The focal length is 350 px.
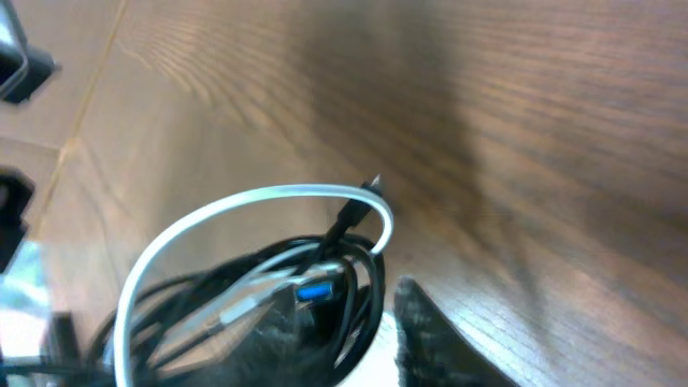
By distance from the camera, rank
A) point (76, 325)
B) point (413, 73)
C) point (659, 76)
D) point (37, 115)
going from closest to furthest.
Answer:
point (659, 76)
point (413, 73)
point (76, 325)
point (37, 115)

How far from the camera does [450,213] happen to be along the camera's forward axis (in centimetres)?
18.4

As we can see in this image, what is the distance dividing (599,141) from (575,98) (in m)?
0.02

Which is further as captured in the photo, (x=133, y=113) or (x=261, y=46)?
(x=133, y=113)

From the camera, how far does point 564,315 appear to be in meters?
0.14

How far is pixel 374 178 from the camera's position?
220 millimetres

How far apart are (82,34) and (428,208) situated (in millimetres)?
803

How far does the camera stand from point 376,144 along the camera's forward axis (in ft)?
0.74

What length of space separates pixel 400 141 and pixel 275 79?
153 millimetres

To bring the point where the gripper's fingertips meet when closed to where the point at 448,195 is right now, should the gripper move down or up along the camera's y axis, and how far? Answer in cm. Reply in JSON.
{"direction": "up", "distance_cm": 3.3}

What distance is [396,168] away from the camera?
21.1 centimetres

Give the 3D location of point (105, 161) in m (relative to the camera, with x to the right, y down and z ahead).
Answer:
(-0.388, -0.050, 0.572)

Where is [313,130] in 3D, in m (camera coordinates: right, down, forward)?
(-0.021, -0.047, 0.265)

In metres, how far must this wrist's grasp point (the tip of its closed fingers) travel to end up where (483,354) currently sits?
0.10

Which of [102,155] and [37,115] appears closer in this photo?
[102,155]

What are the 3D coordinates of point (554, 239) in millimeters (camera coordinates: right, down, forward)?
(93, 21, 152)

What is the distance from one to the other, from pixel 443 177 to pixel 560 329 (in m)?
0.09

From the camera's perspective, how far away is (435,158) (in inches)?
7.71

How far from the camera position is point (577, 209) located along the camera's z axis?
14.9 cm

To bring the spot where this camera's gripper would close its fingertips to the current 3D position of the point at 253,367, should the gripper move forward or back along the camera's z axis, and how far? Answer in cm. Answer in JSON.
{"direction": "back", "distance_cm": 2.4}

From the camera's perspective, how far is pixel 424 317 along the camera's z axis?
0.08m

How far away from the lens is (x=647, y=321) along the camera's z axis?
128 millimetres

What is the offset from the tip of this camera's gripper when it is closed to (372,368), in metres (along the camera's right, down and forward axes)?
(0.018, 0.064, 0.100)

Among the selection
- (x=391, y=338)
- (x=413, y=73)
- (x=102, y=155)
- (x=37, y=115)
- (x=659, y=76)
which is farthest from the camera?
(x=37, y=115)

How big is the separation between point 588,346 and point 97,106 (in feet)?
2.68

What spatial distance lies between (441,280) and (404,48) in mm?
146
